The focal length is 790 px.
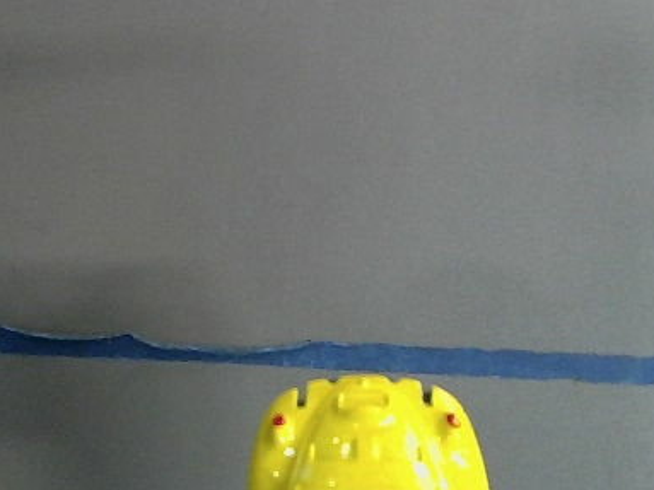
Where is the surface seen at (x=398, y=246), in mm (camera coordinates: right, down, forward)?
(25, 1, 280)

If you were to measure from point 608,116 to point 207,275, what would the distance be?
15.3 cm

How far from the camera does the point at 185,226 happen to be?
0.278 metres

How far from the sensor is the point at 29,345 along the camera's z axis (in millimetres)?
276

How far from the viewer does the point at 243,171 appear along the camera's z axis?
279mm

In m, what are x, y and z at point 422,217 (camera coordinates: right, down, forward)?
(0.034, -0.010, 0.280)

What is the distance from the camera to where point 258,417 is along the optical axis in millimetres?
277

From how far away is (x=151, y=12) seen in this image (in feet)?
0.919

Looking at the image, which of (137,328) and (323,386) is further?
(137,328)

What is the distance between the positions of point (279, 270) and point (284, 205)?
0.076ft

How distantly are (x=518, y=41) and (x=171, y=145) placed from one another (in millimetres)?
129

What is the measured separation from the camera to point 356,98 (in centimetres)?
28.1

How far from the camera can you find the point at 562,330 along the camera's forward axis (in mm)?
280

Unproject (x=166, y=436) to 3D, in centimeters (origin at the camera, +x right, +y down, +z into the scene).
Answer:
(-5.6, 6.7, 27.6)

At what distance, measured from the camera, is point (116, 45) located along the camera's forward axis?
0.280 m

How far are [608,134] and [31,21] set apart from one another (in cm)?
21.1

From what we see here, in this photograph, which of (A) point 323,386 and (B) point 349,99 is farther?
(B) point 349,99

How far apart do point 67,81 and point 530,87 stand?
0.166 metres

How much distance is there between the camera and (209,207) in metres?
0.279

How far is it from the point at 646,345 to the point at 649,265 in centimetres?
2.8
